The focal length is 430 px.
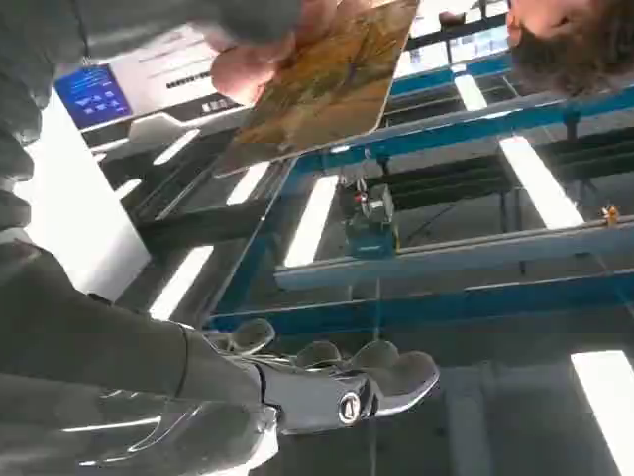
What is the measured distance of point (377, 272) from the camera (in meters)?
2.56

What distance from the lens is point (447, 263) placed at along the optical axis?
8.030 feet

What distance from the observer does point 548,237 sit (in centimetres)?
218.1

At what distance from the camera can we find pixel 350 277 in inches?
102.61
